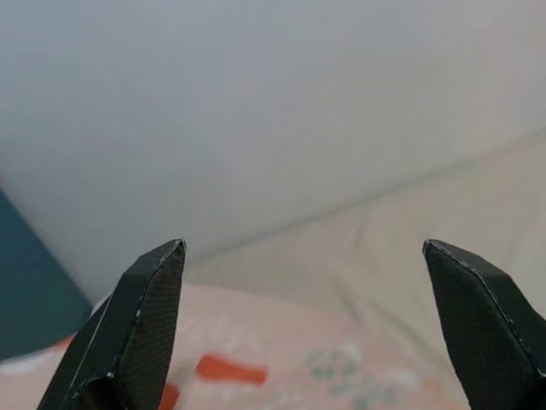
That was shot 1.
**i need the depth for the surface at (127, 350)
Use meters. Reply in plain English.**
The camera is 0.070 m from the surface at (127, 350).

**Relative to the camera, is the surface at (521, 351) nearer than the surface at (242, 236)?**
Yes.

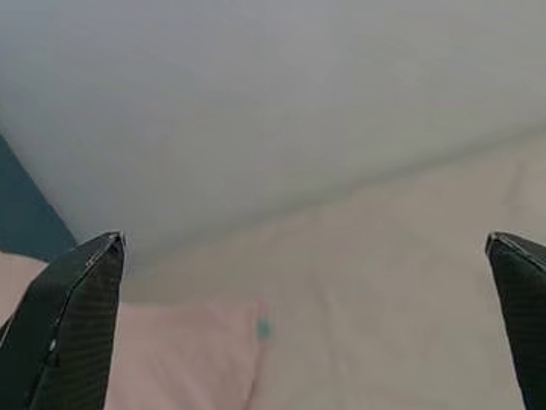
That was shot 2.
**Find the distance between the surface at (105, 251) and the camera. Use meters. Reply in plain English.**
Its depth is about 0.104 m.

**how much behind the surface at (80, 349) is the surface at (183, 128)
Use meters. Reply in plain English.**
Around 0.795 m deeper.

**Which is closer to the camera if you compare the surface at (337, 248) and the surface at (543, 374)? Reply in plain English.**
The surface at (543, 374), it seems.

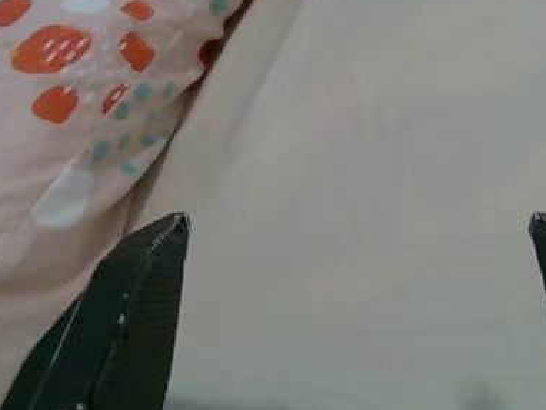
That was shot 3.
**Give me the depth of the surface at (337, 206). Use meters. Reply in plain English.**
It's roughly 0.301 m from the lens.

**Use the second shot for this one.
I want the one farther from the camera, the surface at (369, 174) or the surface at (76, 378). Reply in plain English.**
It's the surface at (369, 174).

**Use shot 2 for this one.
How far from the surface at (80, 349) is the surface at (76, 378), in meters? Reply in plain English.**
~0.004 m

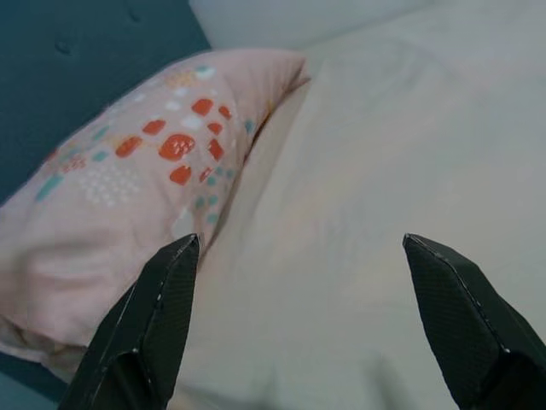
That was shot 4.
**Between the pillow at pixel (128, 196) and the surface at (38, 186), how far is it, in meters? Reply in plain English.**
Roughly 0.125 m.

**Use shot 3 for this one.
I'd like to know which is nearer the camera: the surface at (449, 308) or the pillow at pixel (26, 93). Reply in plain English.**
Looks like the surface at (449, 308).

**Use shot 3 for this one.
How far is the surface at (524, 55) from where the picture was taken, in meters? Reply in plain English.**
Roughly 0.326 m.

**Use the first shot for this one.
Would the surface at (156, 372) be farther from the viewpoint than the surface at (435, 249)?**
No.

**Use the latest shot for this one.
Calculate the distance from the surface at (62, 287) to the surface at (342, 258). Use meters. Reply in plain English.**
Roughly 0.240 m.

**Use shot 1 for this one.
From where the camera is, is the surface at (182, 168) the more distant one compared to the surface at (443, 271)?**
Yes.

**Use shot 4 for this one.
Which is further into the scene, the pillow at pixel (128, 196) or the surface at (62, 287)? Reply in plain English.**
I think the pillow at pixel (128, 196).

